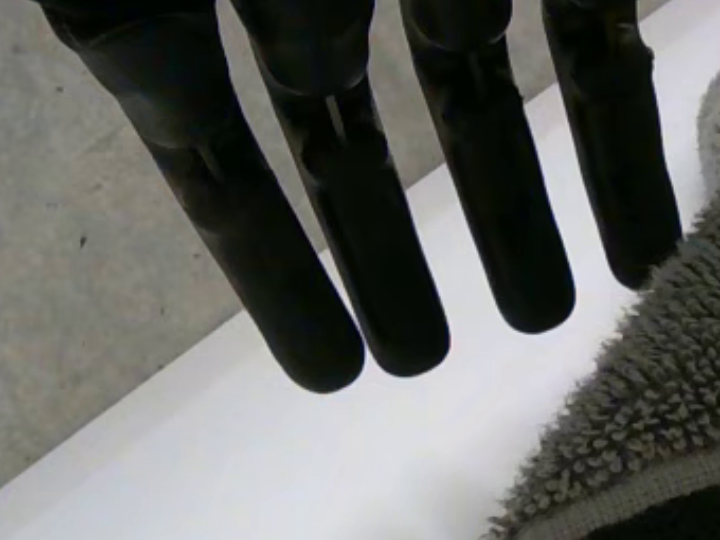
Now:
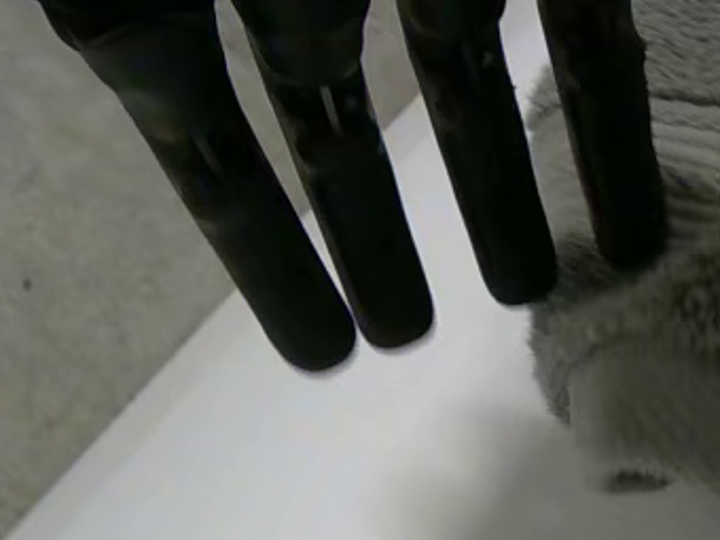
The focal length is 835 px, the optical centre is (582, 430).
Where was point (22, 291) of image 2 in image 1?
[76, 246]
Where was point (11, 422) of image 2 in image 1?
[39, 370]
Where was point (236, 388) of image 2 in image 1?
[261, 391]
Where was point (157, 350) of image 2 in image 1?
[194, 325]
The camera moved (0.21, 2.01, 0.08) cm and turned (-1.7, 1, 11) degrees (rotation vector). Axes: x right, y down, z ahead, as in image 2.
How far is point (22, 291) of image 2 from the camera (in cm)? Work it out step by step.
In image 1: (76, 246)
Lens distortion: small
Corrected for the turn = (76, 246) rotated by (1.7, -1, -11) degrees = (24, 321)
Disparity in y = 321 − 291 = 30 px
Pixels from centre = 321 − 430 = -109 px
Depth = (focal length × move down − pixels from centre × move ahead) ÷ disparity = (835 × 2.01 − (-109) × 0.08) ÷ 30 = (1678.35 − (-8.72)) ÷ 30 = 1687.07 ÷ 30 = 56.2 cm
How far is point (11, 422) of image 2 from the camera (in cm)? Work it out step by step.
In image 1: (39, 370)
Lens distortion: small
Corrected for the turn = (39, 370) rotated by (1.7, -1, -11) degrees = (14, 452)
Disparity in y = 452 − 422 = 30 px
Pixels from centre = 452 − 430 = 22 px
Depth = (focal length × move down − pixels from centre × move ahead) ÷ disparity = (835 × 2.01 − 22 × 0.08) ÷ 30 = (1678.35 − 1.76) ÷ 30 = 1676.59 ÷ 30 = 55.9 cm
